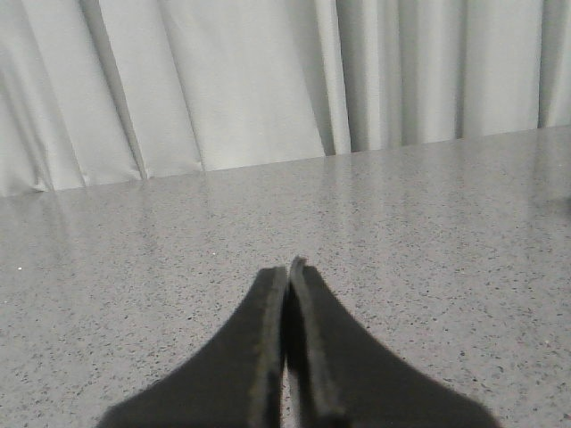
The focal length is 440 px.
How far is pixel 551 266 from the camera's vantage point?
315 mm

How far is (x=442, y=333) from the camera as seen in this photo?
0.847ft

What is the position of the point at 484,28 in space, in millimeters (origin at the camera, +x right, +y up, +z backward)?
(311, 261, -692)

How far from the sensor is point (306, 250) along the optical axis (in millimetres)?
384

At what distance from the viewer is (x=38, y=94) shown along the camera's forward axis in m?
0.640

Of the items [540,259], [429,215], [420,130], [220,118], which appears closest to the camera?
[540,259]

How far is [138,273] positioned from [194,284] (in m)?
0.064

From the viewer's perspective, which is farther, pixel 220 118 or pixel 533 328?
pixel 220 118

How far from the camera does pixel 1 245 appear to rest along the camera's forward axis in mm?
483

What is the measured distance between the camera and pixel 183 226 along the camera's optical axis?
1.550 feet

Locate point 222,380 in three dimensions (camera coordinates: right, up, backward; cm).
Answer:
(-1.0, -2.8, -6.6)

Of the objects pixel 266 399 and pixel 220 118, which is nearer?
pixel 266 399

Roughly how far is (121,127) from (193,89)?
4.80 inches

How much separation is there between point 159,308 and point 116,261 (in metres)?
0.110

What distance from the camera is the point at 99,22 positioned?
61.0 cm

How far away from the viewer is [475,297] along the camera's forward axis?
0.949 feet

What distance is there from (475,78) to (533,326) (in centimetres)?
56.3

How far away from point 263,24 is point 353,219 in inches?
13.61

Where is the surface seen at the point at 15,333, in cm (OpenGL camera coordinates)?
(-19.0, -9.8, -31.0)

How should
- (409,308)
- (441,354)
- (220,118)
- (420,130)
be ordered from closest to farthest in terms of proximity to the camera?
(441,354), (409,308), (220,118), (420,130)

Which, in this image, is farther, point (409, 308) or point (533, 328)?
point (409, 308)

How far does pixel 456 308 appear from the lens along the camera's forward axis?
28.0 centimetres

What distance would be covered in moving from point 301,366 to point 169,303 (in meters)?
0.259
